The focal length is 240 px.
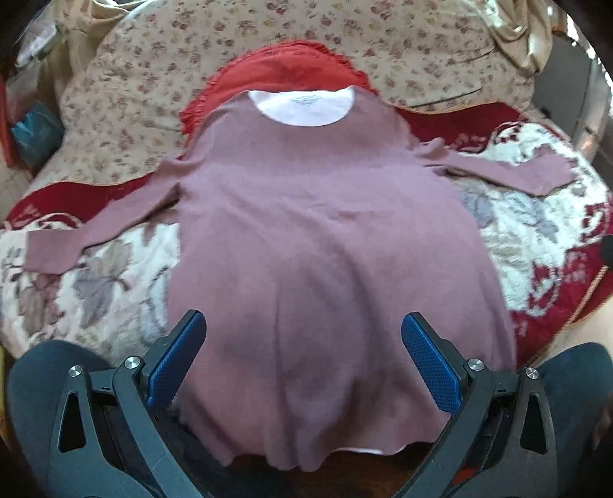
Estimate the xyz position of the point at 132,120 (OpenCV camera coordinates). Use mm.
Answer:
(-452, -346, 431)

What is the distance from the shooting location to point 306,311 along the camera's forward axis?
19.7 centimetres

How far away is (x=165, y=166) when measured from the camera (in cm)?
32.9

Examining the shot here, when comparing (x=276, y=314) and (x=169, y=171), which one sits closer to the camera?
(x=276, y=314)

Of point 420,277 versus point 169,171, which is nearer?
point 420,277

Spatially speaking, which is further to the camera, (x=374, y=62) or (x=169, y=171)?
(x=374, y=62)

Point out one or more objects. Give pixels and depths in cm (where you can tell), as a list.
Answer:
- mauve long-sleeved garment (330, 245): 23.1 cm
- red-and-cream floral blanket (536, 245)
- red frilled cushion (284, 65): 34.1 cm

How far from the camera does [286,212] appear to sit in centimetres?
26.1

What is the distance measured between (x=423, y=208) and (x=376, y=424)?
24.1 cm

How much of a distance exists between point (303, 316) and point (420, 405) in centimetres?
13.3

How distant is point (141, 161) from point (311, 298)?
57.1 centimetres

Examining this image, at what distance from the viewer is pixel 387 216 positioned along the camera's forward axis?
25.3 centimetres

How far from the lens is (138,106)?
0.42m

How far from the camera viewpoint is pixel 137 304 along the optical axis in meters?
0.21

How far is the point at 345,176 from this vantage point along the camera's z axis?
307mm

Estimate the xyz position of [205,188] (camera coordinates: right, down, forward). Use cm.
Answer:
(-12.6, -8.0, 27.9)

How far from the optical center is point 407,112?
0.41 meters

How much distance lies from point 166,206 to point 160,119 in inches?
13.35
